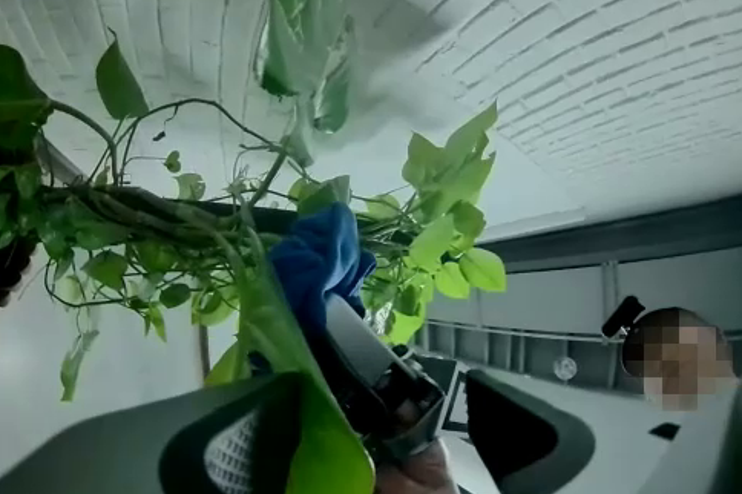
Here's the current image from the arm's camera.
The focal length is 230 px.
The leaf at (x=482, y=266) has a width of 0.125 meters.
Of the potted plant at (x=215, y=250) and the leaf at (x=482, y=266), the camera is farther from the leaf.
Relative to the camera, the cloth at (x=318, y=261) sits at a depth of 0.152 meters.
